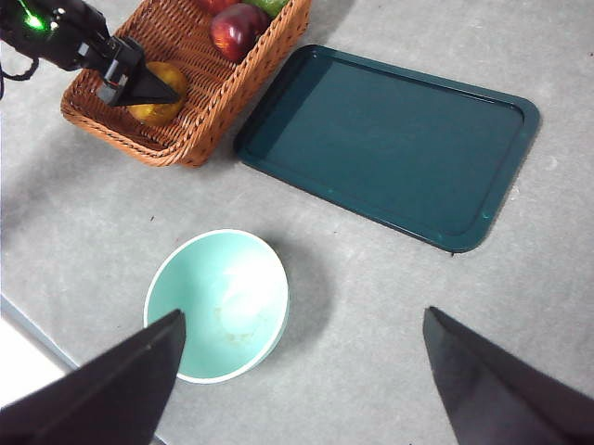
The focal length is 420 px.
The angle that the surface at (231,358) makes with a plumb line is 29 degrees.
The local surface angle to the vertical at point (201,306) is 26 degrees.
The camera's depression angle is 62 degrees.
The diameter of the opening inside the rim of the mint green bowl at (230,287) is 11.3 centimeters.
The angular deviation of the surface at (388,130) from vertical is 90 degrees.
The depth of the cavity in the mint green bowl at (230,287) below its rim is 5.8 centimeters.
